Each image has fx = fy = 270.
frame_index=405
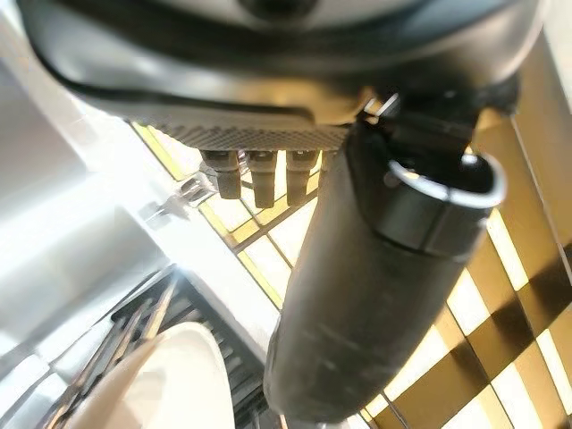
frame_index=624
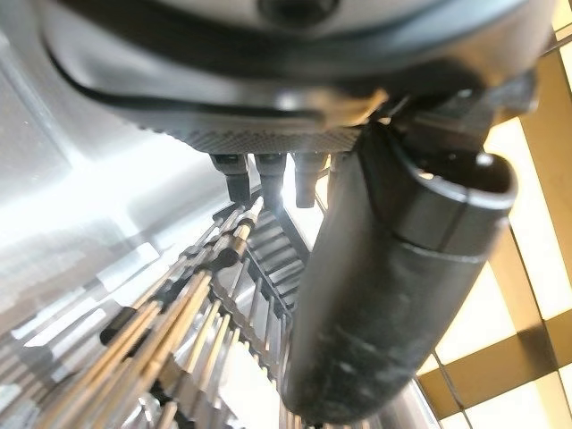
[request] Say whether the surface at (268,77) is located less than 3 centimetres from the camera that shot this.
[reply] No.
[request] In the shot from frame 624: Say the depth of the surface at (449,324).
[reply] The image puts the surface at (449,324) at a depth of 6.4 centimetres.
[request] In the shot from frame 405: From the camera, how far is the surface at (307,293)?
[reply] The depth at the surface at (307,293) is 6.4 centimetres.
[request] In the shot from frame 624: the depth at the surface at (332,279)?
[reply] The camera is separated from the surface at (332,279) by 6.6 centimetres.
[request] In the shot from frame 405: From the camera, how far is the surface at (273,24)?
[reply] The depth at the surface at (273,24) is 4.0 centimetres.
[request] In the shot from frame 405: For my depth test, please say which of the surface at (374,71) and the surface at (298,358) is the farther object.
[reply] For the surface at (374,71) versus the surface at (298,358), the deeper object is the surface at (298,358).
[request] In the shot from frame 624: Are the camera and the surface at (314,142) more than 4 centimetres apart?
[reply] Yes.
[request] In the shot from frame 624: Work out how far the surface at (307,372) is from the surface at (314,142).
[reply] The distance of the surface at (307,372) from the surface at (314,142) is about 6.5 centimetres.
